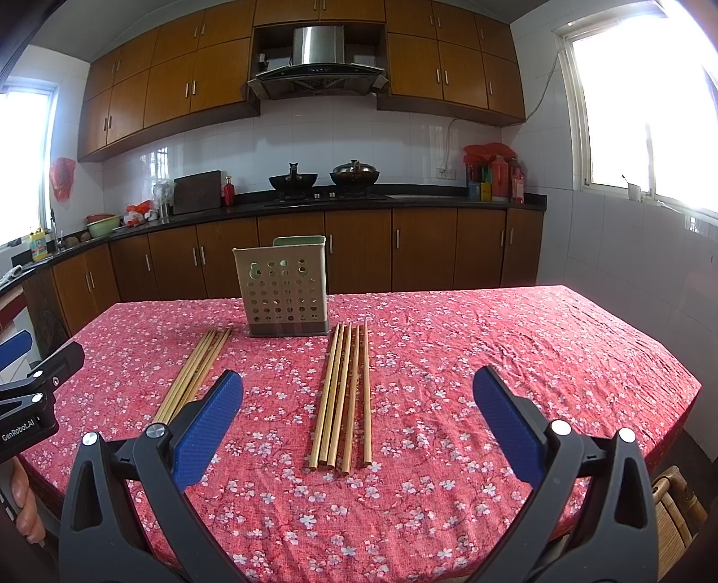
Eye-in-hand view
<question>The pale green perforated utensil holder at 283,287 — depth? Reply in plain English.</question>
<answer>About 38.3 cm.</answer>
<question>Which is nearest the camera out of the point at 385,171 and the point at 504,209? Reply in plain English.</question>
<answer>The point at 504,209 is nearer the lens.</answer>
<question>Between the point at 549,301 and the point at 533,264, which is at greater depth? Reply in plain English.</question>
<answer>It's the point at 533,264.</answer>
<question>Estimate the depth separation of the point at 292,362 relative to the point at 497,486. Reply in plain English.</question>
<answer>My estimate is 18.2 cm.</answer>
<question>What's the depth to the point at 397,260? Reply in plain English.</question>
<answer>I'd estimate 159.7 cm.</answer>
